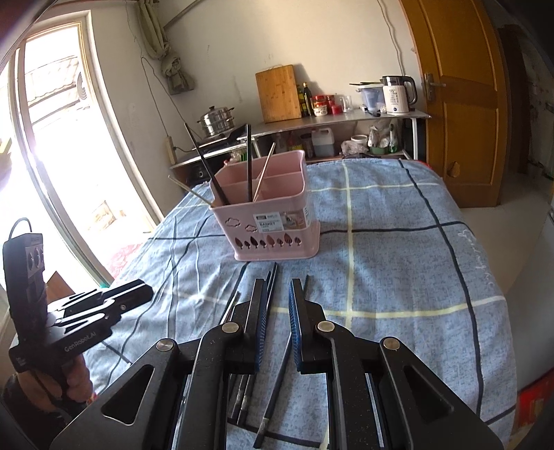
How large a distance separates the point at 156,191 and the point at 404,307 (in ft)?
5.38

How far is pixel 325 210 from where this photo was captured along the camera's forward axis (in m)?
0.40

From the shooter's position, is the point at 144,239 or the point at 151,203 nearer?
the point at 151,203

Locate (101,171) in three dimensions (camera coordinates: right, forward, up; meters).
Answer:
(-2.557, 2.245, 0.891)

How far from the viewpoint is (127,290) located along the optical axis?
167 millimetres

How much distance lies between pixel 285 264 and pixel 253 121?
1.62 metres

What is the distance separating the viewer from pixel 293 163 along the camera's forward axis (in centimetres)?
32.8

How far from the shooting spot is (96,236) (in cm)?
289.6

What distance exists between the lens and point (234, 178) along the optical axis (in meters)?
0.36

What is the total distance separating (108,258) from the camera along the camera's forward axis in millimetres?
2130

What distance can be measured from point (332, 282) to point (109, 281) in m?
1.44

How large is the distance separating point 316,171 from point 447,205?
342 millimetres

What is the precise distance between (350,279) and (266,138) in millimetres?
1396

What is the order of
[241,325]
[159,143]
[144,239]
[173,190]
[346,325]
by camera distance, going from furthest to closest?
[144,239] > [173,190] > [159,143] > [346,325] > [241,325]

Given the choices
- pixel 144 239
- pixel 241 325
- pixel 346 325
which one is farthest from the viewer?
pixel 144 239

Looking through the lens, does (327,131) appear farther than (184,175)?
No

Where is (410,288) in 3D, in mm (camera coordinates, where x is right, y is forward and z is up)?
(169, 224, -70)

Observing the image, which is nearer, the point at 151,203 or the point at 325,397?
the point at 325,397

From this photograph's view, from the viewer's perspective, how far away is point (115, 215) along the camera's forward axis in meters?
3.26

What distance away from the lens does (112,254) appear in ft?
7.08

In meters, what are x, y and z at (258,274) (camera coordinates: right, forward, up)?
(-0.027, 0.324, -0.064)

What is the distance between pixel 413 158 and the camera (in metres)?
1.13

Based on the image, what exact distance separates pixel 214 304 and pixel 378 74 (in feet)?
5.56
